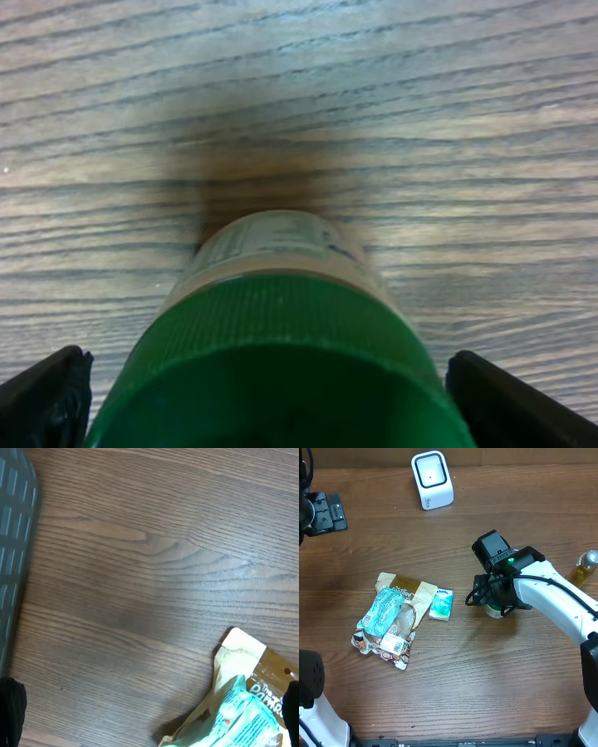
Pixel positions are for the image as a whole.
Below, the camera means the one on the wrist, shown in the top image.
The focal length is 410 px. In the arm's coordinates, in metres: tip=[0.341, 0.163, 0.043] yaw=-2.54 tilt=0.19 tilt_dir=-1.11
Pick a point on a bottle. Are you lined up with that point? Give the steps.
Bottle: pixel (283, 336)
Where the gripper would land: (275, 287)
Error right in the image ≈ 0.000 m
Error up in the image ≈ 0.027 m (as if seen from straight overhead; perspective puts the point's pixel below the landing spot)
Image right, in the arm's axes = (cos(yaw), sin(yaw)) = (cos(-2.54), sin(-2.54)) = (-0.824, -0.566)
Image up, in the arm's axes = (-sin(yaw), cos(yaw)) = (0.566, -0.824)
Move = error right · image right + error up · image up = 0.000 · (-0.824, -0.566) + 0.027 · (0.566, -0.824) = (0.015, -0.022) m
Goal = tip + move = (0.341, 0.163) + (0.015, -0.022) = (0.356, 0.141) m
Distance to move = √(0.015² + (-0.022)²) = 0.027 m
Lined up (within 0.02 m)? 0.027 ≥ 0.02, so no
